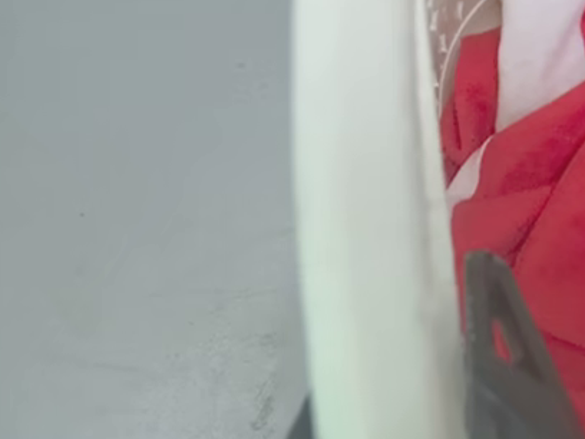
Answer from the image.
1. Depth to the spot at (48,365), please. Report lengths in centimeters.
26.9cm
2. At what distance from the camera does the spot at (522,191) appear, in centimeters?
20.2cm
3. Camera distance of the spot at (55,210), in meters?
0.270m
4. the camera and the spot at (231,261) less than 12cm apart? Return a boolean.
false
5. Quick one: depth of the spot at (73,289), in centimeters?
26.9cm
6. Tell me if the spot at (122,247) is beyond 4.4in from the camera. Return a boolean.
true
